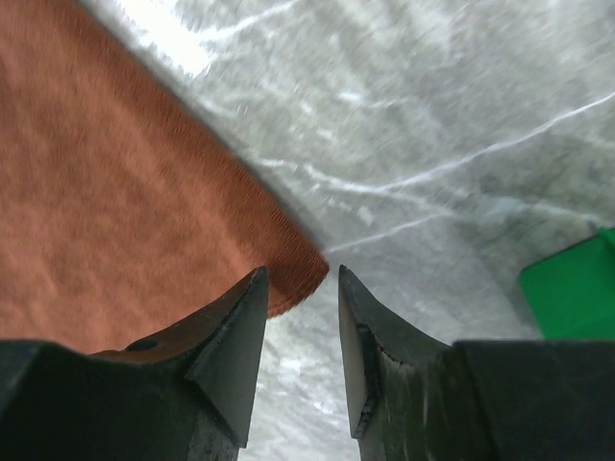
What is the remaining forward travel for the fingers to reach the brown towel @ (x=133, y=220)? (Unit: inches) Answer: 1.2 in.
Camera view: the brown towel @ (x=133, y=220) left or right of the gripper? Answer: Left.
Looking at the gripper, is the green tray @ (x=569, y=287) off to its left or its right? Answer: Right.
